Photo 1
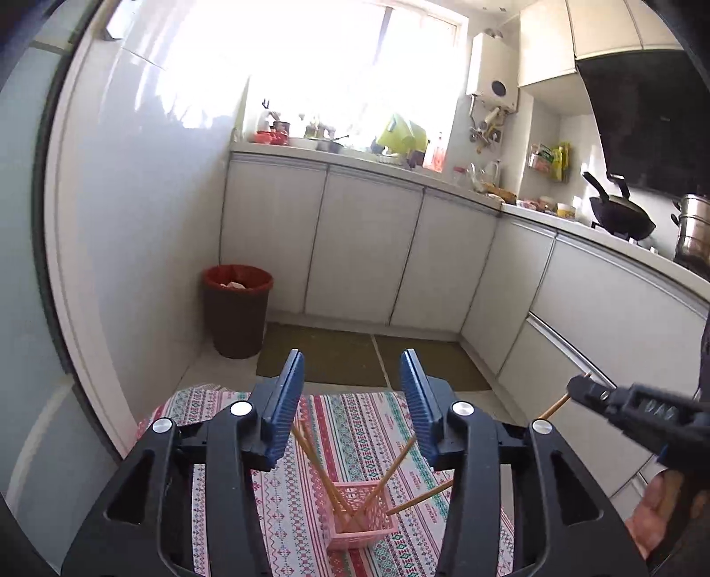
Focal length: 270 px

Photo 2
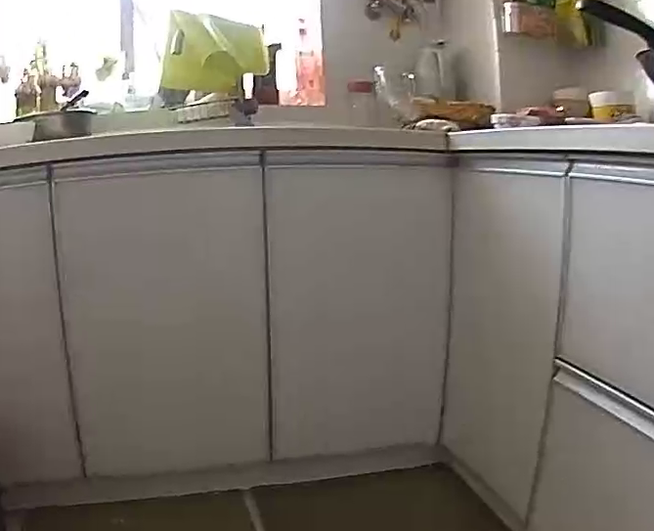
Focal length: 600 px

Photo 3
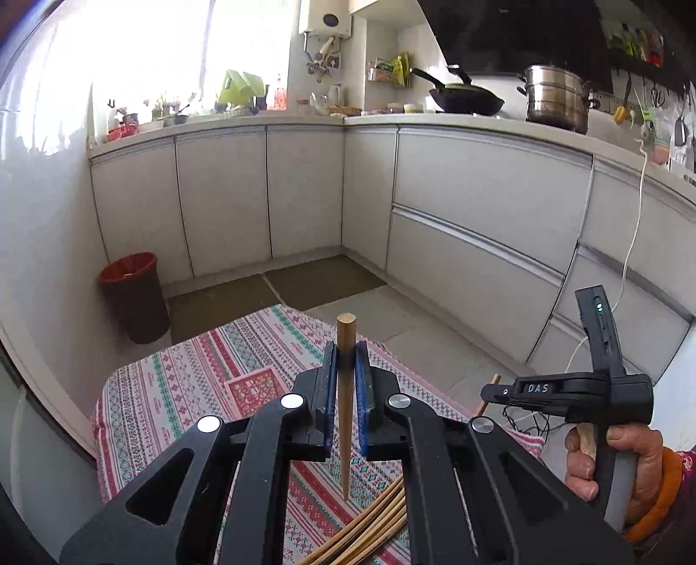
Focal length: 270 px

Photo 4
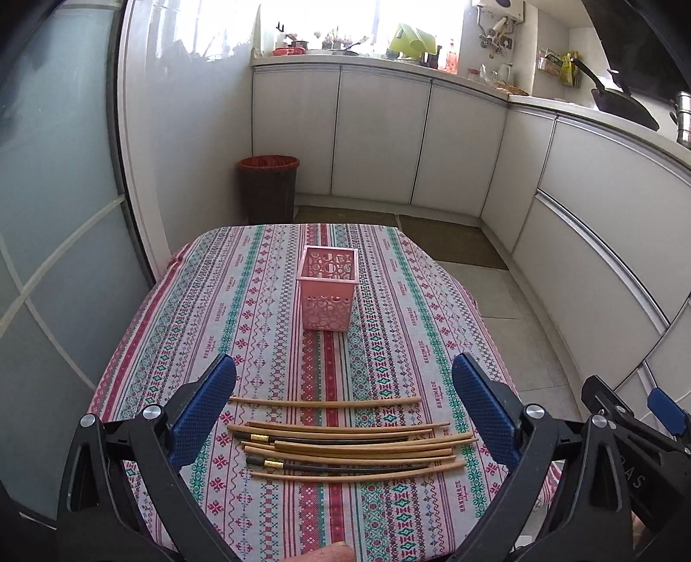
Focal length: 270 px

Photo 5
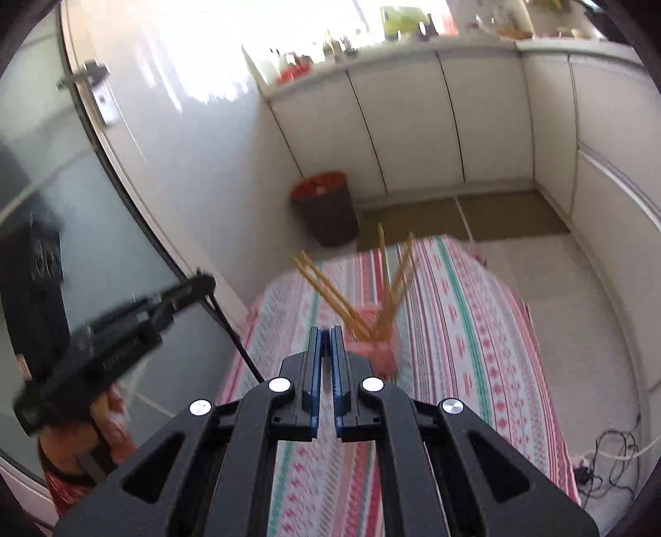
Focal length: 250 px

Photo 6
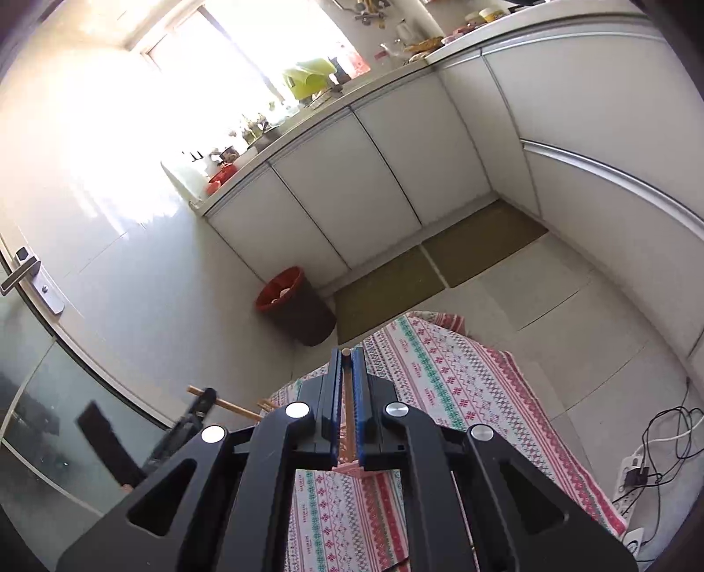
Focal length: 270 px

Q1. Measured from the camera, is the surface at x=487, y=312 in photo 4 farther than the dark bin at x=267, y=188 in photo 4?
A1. Nope

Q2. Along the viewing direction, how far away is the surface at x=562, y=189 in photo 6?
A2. That's 56.2 cm.

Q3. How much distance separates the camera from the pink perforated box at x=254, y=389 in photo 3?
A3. The depth is 33.9 cm.

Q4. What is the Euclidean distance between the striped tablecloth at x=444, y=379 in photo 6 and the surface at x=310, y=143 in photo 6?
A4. Around 95.5 cm, point to point.

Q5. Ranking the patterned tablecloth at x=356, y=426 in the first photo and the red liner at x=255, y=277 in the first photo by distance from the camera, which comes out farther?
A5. Looks like the red liner.

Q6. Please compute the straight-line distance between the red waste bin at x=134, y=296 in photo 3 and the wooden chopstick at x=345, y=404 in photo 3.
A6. 95.6 cm

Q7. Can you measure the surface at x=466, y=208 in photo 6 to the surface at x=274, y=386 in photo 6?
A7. I'd say 115.7 cm.

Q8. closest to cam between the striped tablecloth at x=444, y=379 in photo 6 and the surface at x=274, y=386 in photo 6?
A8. The nearer one is the striped tablecloth at x=444, y=379 in photo 6.

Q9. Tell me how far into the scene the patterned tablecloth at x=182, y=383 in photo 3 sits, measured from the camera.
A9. 40.9 cm, roughly.

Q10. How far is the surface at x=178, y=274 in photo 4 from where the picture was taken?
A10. Maybe 44.9 cm.

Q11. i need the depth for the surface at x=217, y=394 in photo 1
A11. Estimated at 45.6 cm.

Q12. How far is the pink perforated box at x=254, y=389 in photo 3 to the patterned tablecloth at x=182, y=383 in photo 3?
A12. It comes to 19.7 cm.

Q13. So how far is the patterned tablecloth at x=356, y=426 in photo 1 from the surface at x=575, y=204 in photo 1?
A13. Looks like 155.8 cm.

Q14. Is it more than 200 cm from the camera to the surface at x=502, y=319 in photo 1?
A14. Nope

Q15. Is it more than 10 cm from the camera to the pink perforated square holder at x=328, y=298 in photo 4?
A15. Yep

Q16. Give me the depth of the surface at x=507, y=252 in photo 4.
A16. 104.0 cm from the camera.

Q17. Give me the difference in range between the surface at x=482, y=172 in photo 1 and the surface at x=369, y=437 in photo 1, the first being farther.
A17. By about 94.3 cm.

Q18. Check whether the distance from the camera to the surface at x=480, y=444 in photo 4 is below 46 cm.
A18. Yep

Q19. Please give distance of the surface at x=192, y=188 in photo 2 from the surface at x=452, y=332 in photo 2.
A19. Just about 62.3 cm.

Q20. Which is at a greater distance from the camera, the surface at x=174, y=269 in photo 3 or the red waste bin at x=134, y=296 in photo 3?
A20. Probably the surface at x=174, y=269 in photo 3.

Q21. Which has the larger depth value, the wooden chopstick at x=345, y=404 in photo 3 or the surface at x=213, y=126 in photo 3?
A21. That's the surface at x=213, y=126 in photo 3.

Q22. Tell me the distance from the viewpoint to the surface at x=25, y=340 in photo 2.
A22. 104.6 cm, roughly.

